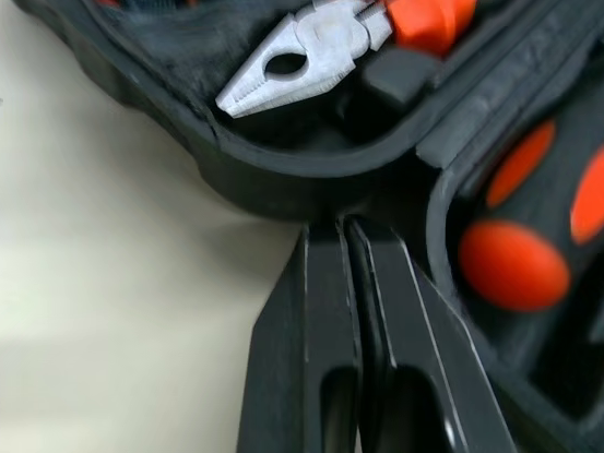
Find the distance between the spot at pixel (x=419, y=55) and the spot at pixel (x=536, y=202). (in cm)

It's about 4.4cm.

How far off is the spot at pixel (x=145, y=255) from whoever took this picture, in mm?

That's 99mm.

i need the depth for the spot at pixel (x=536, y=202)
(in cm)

Close to 8.7cm.

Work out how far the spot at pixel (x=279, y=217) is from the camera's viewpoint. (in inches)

3.8in from the camera.

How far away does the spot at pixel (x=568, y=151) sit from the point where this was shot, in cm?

I'd estimate 9.2cm.

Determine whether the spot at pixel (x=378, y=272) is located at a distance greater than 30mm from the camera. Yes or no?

yes

